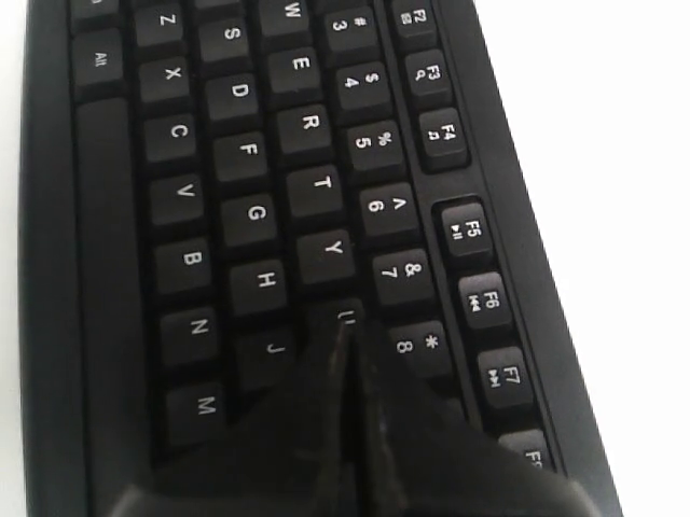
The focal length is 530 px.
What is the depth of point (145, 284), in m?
0.14
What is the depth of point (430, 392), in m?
0.08
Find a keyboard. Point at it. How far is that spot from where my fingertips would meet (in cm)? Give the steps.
Where the fingertips would meet: at (351, 386), depth ~ 12.0 cm
Keyboard: at (278, 167), depth ~ 15.1 cm
Forward = object depth - fingertip depth = 15.1 - 12.0 = 3.1 cm
Right of the fingertips ~ -2.0 cm
Down from the fingertips ~ -5.4 cm
Distance = sqrt(forward**2 + right**2 + down**2) = sqrt(3.1**2 + (-2.0)**2 + (-5.4)**2) = 6.5 cm
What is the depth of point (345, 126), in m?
0.15
